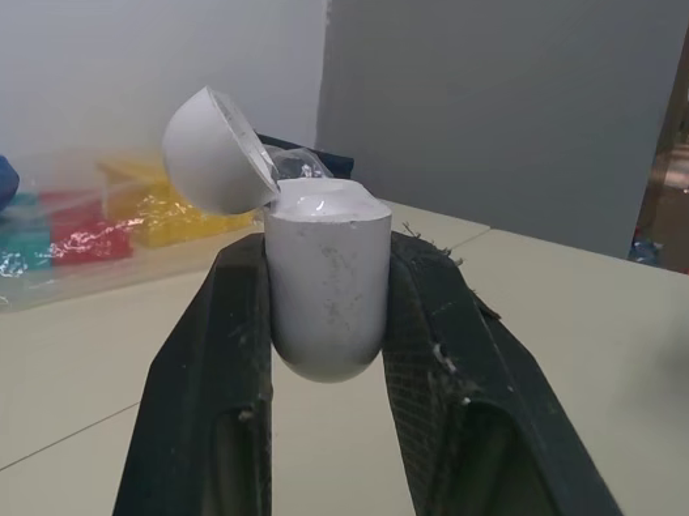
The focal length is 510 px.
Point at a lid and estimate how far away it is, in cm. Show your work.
Position in the image: (212, 150)
Endpoints: (179, 107), (250, 209)
Size in the image = sqrt((250 - 179)**2 + (209 - 107)**2) = 124 px
True size ~ 2.0 cm
Distance from the camera = focal length * true size / size in the image = 510 * 2.0 / 124 = 8.2 cm
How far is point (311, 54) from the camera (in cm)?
93.3
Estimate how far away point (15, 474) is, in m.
0.233
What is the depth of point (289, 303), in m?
0.079
